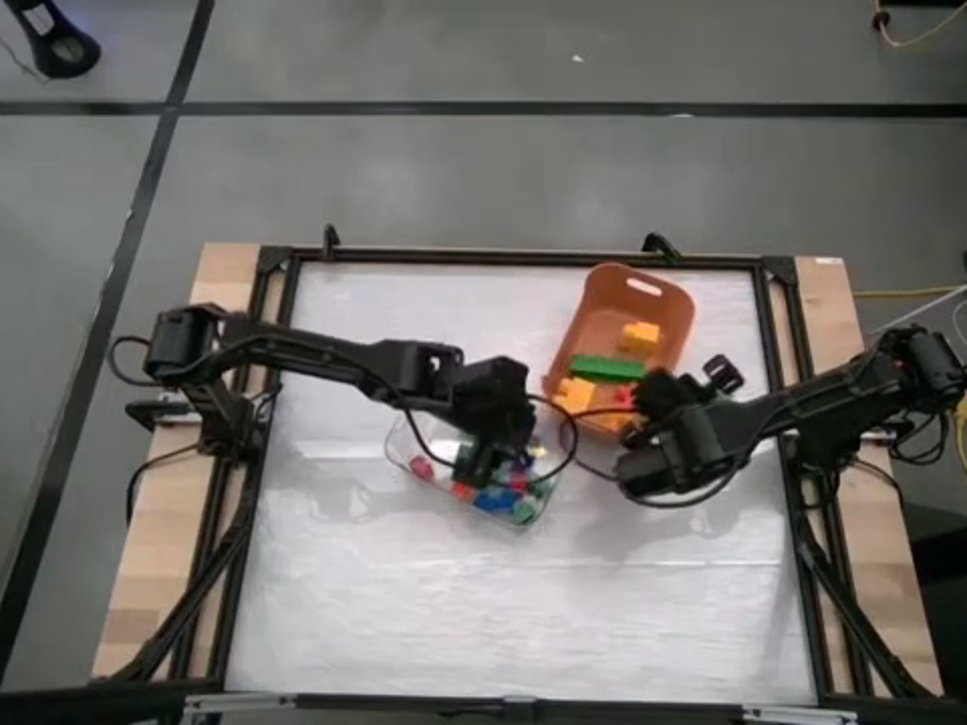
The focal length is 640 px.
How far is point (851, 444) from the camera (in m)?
0.89
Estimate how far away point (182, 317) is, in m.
0.69
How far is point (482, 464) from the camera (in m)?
0.84
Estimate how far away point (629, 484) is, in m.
0.76
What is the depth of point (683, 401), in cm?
80.6
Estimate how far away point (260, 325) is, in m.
0.68
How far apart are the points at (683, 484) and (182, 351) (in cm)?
56.7
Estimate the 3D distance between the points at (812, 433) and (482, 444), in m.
0.47
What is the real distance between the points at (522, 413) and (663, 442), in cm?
17.6
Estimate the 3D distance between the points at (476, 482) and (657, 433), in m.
0.24
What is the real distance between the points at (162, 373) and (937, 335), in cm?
82.5
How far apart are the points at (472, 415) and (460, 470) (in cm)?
8.7
